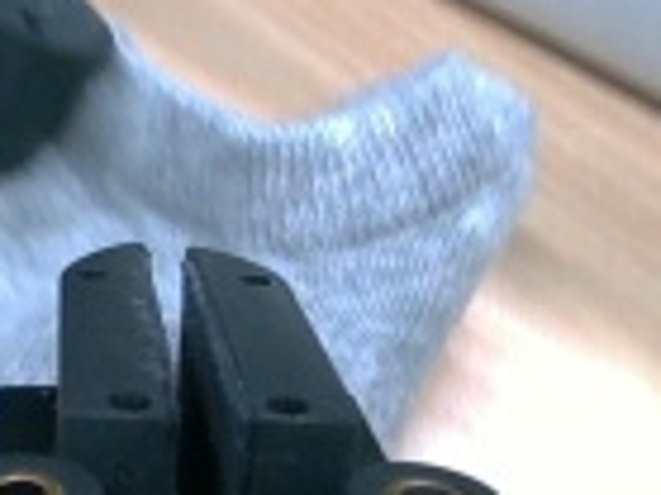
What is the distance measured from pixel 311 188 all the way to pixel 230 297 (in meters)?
0.026

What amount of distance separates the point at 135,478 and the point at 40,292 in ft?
0.144

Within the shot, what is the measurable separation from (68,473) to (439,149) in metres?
0.062

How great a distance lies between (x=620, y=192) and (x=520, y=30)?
36mm

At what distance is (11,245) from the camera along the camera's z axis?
11.5 centimetres

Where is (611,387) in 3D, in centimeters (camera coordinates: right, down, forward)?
(3.6, 1.9, 14.8)

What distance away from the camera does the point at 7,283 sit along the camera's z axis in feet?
0.369

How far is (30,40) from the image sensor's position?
9.9 cm

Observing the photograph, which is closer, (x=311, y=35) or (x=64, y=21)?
(x=64, y=21)

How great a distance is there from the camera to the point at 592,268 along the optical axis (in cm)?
15.9

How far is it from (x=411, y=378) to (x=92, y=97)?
4.7 cm

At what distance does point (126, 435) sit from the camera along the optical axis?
7.3 cm

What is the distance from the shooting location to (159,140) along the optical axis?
110 millimetres

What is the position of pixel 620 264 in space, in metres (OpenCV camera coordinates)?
(0.040, 0.003, 0.160)

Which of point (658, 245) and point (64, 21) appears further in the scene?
point (658, 245)

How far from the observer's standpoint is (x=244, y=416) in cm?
7.3

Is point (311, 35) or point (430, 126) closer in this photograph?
point (430, 126)

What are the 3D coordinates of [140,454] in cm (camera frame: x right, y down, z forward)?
(-1.4, 1.5, 7.4)

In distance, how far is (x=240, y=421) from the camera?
7.3cm

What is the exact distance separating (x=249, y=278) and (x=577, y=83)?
103 millimetres

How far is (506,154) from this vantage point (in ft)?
0.402
